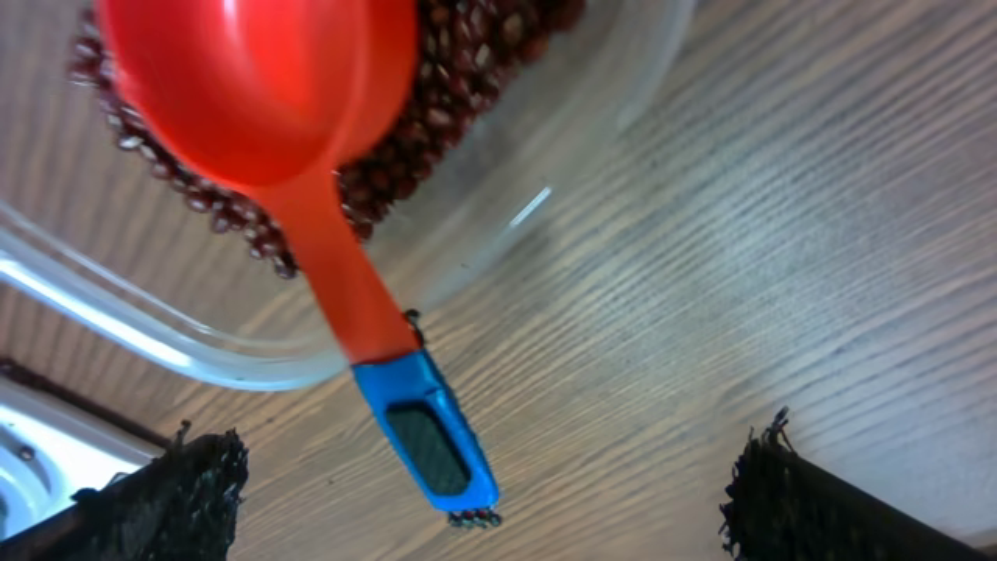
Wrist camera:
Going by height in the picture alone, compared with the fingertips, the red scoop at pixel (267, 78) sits higher.
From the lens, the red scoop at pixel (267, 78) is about 10.8 cm away.
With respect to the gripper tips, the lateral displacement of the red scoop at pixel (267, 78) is 4.9 cm to the left.
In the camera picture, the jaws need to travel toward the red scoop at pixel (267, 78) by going up.
